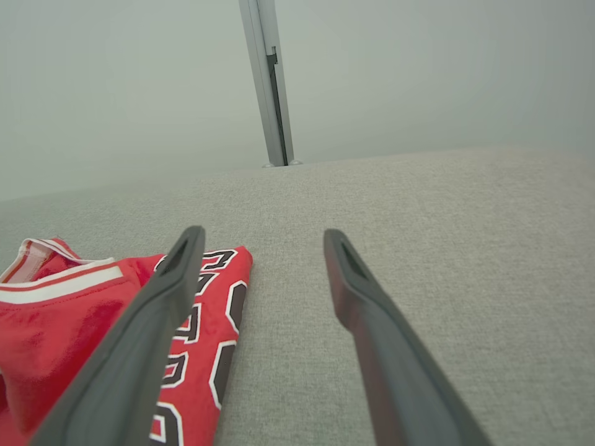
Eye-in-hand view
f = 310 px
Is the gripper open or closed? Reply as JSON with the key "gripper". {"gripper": "open"}
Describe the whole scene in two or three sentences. A red piece of clothing with white and black trim lies bunched up at the left of a plain grey surface. Two dark, blurry gripper fingers reach in from the bottom of the view. Behind the surface is a pale wall or panel with an upright metal post in front of it.
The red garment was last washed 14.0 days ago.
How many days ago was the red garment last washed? The red garment was last washed 14.0 days ago.
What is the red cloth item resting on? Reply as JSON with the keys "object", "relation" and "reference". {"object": "red cloth item", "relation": "on", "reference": "grey surface"}
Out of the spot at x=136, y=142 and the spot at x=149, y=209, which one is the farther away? the spot at x=136, y=142
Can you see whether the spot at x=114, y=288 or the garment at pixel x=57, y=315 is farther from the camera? the spot at x=114, y=288
